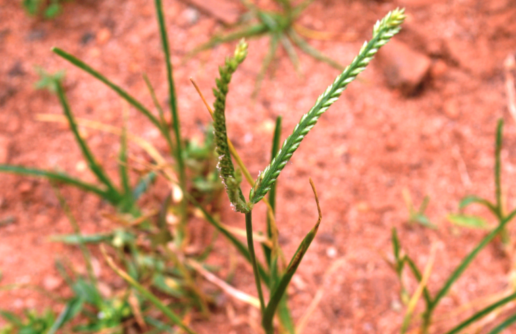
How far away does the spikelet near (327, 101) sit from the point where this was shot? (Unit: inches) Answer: roughly 4.1 in
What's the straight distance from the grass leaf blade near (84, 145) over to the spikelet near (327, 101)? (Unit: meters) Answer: roughly 0.134 m
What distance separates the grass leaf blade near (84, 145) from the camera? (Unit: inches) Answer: roughly 8.3 in
